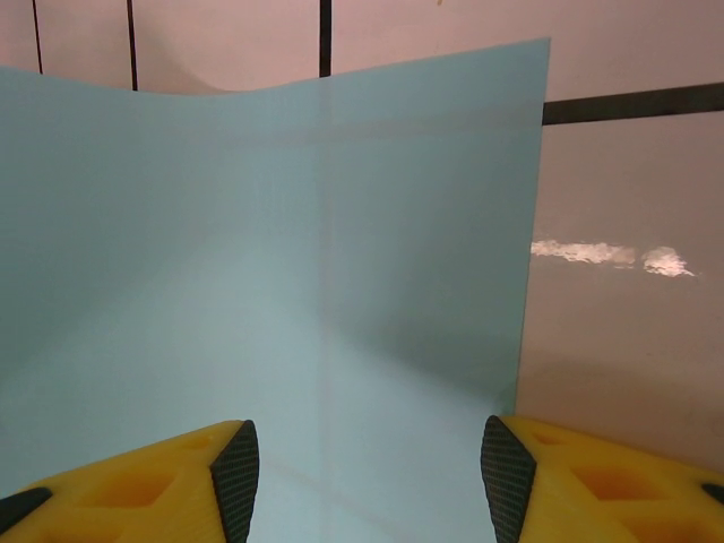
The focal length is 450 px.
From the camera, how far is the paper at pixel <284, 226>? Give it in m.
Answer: 0.127 meters.
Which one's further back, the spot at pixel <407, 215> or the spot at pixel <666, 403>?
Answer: The spot at pixel <407, 215>.
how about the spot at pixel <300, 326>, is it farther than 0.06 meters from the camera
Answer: Yes.
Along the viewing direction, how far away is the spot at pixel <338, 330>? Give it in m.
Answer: 0.119 meters.
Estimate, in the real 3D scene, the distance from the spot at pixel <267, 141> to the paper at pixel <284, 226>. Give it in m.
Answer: 0.025 meters.
